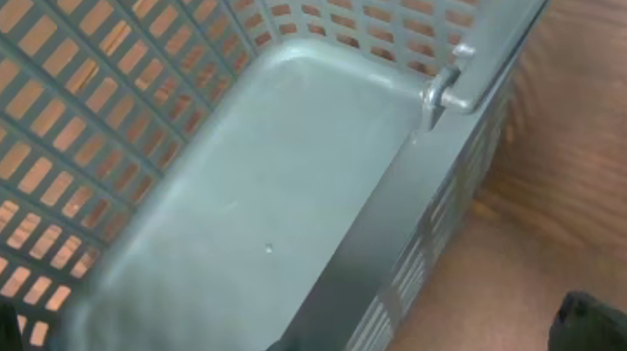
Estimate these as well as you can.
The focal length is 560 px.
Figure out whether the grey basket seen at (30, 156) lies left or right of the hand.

left

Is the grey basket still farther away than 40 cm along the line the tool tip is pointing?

no

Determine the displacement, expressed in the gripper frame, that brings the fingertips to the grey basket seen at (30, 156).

17.2 cm to the left, 11.5 cm down, 26.2 cm forward

